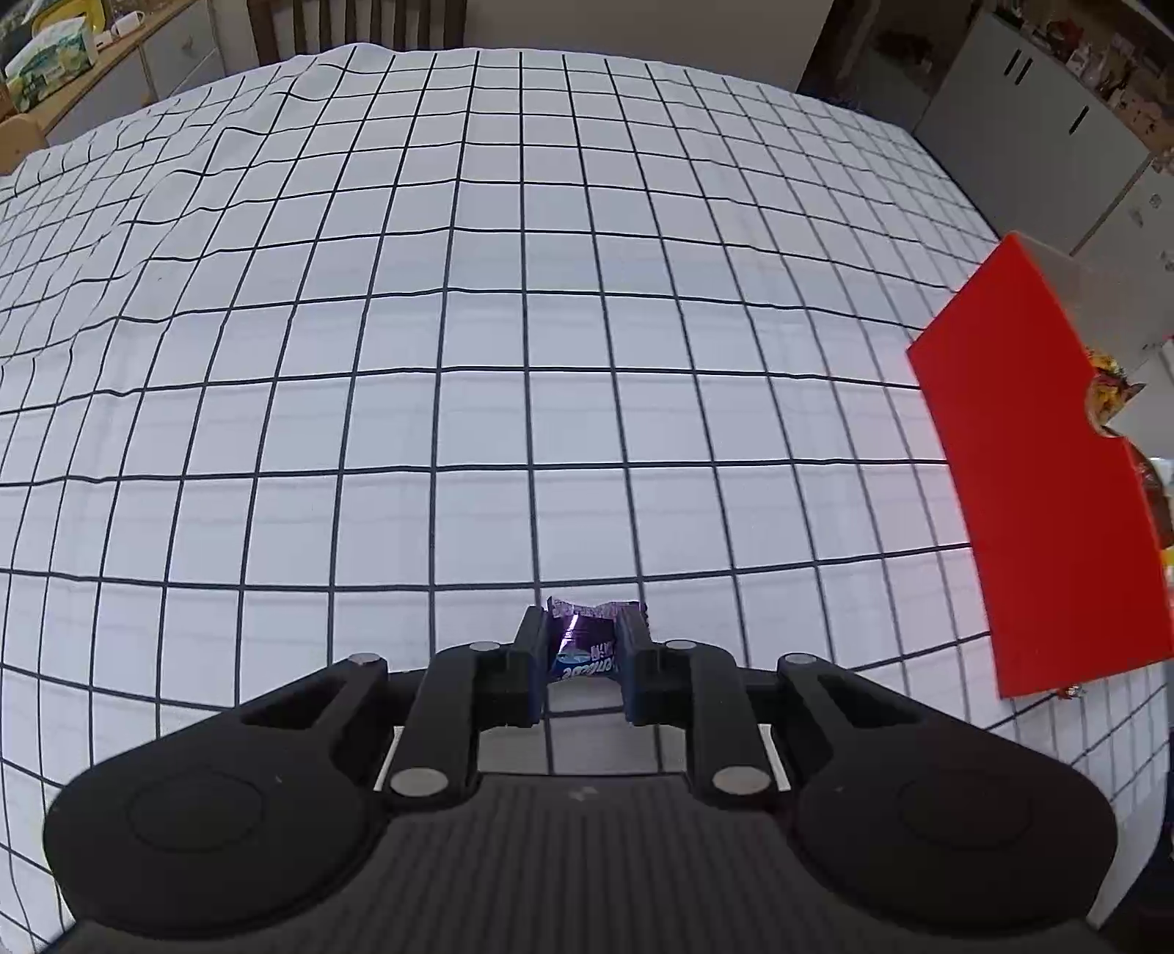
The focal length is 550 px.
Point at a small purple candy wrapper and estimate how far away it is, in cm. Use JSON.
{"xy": [580, 637], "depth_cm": 14.7}
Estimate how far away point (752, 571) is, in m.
0.20
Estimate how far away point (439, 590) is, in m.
0.18
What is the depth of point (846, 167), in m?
0.35
